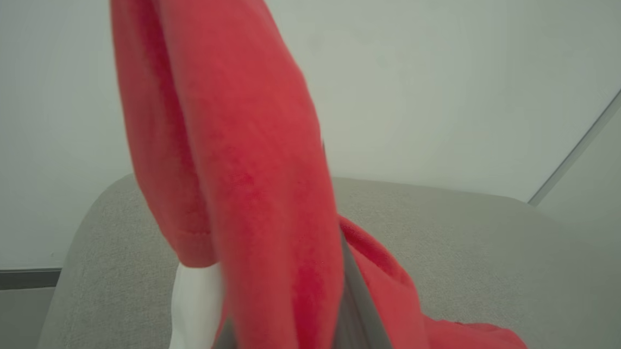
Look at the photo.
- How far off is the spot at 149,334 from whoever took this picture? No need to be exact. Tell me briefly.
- Roughly 0.16 m.
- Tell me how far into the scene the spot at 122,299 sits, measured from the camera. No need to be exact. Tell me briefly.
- The spot at 122,299 sits about 0.18 m away.
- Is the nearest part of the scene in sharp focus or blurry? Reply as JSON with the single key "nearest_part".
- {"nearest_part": "blurry"}
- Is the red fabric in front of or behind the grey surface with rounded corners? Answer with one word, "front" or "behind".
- Front
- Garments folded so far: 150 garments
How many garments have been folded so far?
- So far, 150 garments have been folded.
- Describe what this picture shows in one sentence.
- A blurry piece of red fabric hangs close to the camera in front of a grey, rounded-cornered surface and a pale wall.
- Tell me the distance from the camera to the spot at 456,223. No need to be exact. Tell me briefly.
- I'd say 0.39 m.
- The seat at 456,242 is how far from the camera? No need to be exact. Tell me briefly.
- Estimated at 0.34 m.
